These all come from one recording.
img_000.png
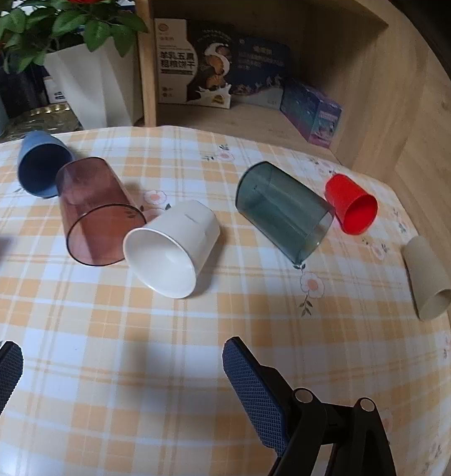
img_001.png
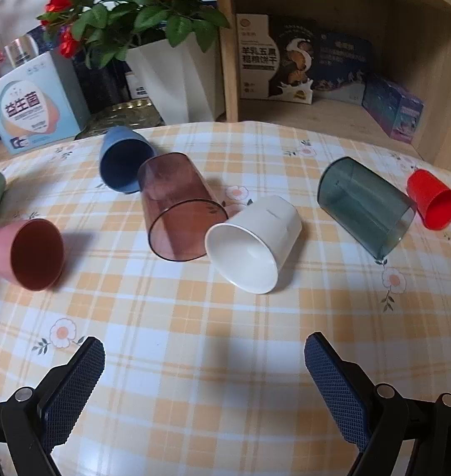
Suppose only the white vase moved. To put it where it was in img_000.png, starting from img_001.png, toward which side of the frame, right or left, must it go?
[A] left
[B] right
A
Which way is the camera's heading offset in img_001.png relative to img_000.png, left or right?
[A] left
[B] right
A
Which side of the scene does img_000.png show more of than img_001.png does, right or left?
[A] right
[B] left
A
